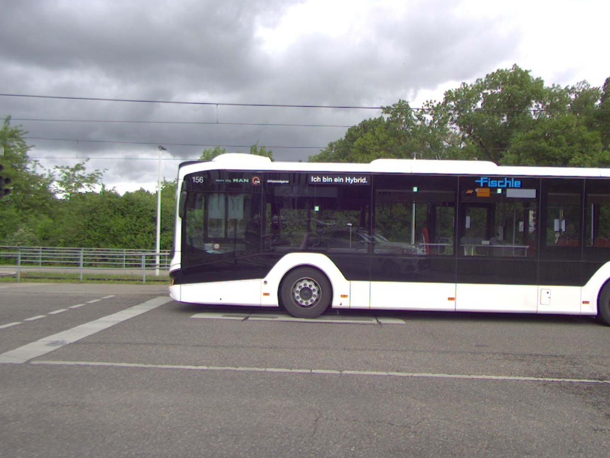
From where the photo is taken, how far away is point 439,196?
10.6 metres

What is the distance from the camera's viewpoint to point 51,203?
34.8 meters

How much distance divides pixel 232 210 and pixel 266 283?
4.92 feet

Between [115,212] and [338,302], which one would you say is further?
[115,212]

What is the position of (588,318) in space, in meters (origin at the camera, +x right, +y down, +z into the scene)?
(5.64, 1.71, 8.93)

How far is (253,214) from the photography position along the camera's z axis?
8840 mm

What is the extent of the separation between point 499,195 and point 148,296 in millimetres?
8454

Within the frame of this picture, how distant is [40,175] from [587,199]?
3518 centimetres

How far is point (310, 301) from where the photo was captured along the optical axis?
8.83 m

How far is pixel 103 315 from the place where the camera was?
27.7 ft

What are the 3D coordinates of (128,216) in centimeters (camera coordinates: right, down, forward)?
(-1094, -74, 2903)

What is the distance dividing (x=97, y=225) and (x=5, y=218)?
6.24 meters

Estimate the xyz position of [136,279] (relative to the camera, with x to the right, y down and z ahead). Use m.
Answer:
(-5.44, 1.59, 15.07)

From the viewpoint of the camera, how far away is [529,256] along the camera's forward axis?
8.48 metres

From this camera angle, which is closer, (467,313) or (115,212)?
(467,313)

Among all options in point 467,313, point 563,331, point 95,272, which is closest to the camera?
point 563,331

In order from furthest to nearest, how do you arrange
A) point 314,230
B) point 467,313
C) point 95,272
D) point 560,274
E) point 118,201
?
point 118,201 → point 95,272 → point 314,230 → point 467,313 → point 560,274

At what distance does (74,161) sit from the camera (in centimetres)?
3676

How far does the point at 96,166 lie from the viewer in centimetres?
3777

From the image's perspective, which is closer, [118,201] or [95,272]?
[95,272]

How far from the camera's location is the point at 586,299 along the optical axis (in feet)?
27.4

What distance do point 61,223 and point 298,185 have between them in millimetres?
26813

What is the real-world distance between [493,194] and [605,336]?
408cm
